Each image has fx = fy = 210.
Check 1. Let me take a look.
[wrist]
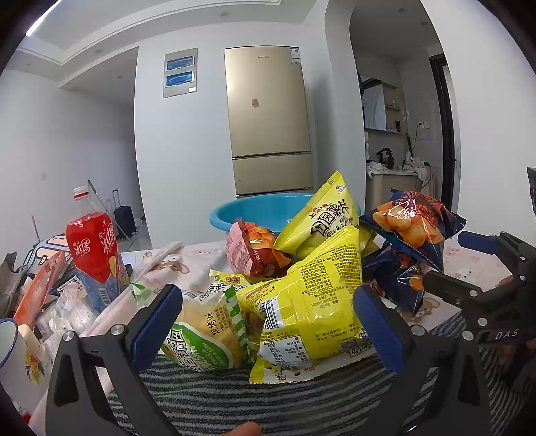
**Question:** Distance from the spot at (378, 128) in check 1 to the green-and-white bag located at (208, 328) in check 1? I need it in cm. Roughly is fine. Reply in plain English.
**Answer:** Straight line: 239 cm.

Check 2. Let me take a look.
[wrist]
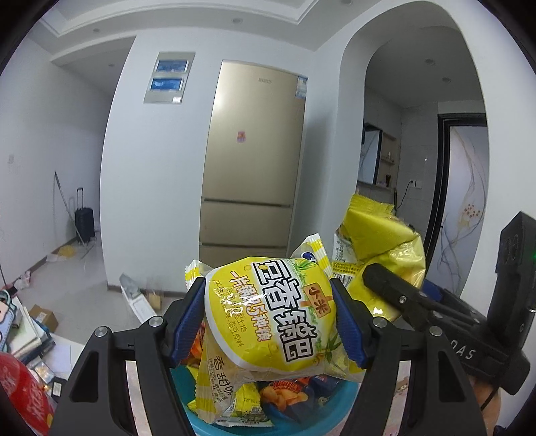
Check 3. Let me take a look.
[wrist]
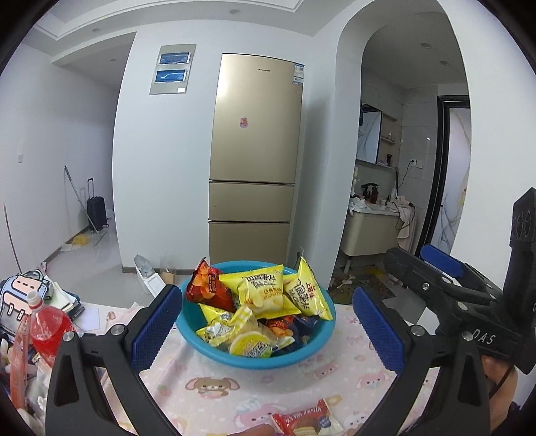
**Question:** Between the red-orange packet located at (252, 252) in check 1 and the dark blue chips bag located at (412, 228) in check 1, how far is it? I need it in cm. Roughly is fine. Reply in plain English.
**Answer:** Somewhere around 20 cm.

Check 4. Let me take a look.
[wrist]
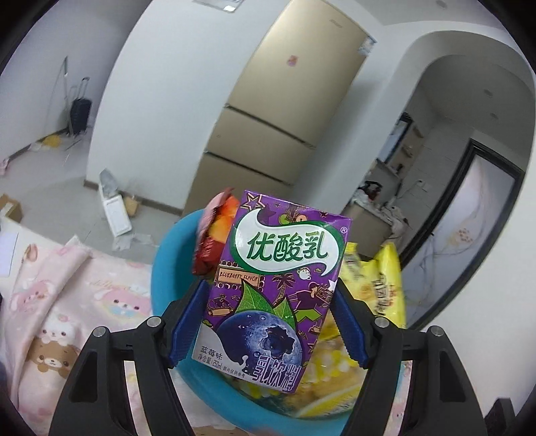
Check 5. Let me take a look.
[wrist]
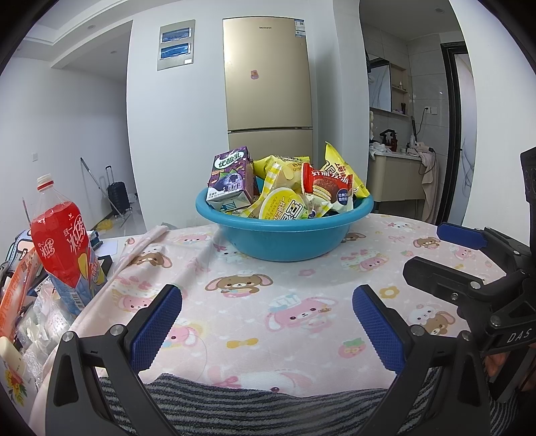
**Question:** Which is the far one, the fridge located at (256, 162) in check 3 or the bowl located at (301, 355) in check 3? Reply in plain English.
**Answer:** It would be the fridge.

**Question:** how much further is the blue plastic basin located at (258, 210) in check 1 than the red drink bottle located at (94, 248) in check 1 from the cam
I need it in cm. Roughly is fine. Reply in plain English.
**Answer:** Around 38 cm, I think.

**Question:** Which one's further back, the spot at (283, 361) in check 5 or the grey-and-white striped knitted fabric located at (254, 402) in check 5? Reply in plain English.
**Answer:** The spot at (283, 361) in check 5 is more distant.

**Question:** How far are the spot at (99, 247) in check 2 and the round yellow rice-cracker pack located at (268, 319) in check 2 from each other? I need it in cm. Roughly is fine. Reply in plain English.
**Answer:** Around 324 cm.

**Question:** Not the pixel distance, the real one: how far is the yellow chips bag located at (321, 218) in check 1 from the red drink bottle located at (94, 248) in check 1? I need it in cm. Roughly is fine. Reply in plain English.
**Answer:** Looks like 34 cm.

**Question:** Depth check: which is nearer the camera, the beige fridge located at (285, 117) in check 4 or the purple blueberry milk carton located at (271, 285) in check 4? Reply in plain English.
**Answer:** Looks like the purple blueberry milk carton.

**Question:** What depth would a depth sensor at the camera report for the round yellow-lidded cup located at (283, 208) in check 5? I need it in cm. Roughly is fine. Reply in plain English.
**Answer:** It's 28 cm away.

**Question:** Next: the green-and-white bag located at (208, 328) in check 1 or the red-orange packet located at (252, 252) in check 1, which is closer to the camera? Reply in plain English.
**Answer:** Going with the green-and-white bag.

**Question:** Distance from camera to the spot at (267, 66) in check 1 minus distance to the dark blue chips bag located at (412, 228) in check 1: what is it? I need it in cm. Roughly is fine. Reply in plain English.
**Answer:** It's 87 cm deeper.

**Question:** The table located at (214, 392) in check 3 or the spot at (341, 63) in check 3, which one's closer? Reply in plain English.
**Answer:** The table located at (214, 392) in check 3 is nearer.

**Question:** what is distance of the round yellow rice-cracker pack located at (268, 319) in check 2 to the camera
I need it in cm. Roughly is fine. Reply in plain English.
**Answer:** Approximately 8 cm.

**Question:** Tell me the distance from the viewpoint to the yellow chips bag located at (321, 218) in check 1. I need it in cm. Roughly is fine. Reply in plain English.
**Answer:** 24 cm.

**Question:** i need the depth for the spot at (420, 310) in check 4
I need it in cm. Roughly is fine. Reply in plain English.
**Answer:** 149 cm.

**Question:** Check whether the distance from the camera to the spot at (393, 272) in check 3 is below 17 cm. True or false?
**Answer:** True.

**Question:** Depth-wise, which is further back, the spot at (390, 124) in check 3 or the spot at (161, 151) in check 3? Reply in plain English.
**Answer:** The spot at (390, 124) in check 3 is the more distant one.

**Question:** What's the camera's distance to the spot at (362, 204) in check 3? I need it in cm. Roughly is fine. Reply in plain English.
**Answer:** Maybe 158 cm.

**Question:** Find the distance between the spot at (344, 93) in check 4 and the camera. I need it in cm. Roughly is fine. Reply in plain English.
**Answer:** Roughly 87 cm from the viewpoint.

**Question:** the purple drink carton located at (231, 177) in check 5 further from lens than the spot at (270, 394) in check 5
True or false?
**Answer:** True.

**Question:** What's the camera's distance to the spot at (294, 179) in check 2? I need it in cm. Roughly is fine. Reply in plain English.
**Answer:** 115 cm or so.

